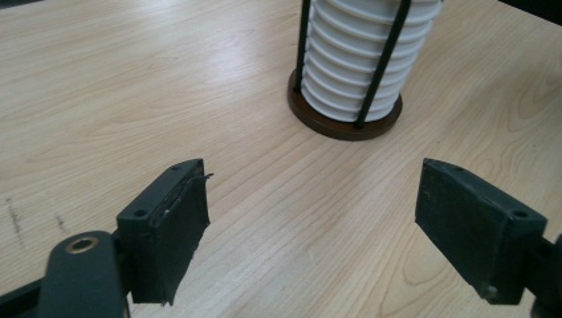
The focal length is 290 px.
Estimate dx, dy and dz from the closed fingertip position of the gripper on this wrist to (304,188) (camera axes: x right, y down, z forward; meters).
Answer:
(0.007, 0.014, 0.098)

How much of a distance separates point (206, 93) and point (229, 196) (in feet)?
0.37

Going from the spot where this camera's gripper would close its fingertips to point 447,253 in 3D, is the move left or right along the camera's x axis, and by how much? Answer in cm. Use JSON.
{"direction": "right", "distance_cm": 3.9}

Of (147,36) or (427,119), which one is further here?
(147,36)

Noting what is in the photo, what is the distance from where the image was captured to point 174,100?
0.838 feet

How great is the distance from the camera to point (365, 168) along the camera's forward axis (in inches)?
8.96

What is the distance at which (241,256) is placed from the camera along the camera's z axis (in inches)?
7.01

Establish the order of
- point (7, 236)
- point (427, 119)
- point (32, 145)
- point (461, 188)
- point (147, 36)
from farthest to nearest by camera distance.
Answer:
point (147, 36), point (427, 119), point (32, 145), point (7, 236), point (461, 188)

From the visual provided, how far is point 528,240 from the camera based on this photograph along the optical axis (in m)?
0.06

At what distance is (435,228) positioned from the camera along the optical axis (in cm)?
8.9

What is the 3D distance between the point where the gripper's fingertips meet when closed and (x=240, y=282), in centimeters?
9.2

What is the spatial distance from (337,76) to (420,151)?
3.94 inches

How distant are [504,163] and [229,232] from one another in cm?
23.5

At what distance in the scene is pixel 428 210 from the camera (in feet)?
0.30

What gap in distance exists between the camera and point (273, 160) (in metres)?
0.23

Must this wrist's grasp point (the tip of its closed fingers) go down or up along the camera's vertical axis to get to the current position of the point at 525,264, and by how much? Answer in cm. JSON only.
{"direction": "down", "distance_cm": 1.7}

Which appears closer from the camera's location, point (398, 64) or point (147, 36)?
point (398, 64)

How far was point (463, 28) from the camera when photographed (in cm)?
38.2

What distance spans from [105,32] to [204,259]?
279 millimetres

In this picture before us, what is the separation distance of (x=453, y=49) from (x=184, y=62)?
1.035ft

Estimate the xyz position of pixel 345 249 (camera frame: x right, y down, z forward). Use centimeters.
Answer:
(4.1, 5.9, 18.6)

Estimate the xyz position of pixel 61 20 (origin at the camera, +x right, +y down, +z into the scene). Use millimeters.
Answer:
(-243, -154, 316)

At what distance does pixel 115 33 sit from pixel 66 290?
336mm

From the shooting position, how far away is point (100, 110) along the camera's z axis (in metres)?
0.24

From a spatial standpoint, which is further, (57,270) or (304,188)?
(304,188)

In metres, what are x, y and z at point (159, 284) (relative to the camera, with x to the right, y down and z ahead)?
(-0.029, 0.030, 0.068)

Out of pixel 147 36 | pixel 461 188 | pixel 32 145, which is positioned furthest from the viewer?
pixel 147 36
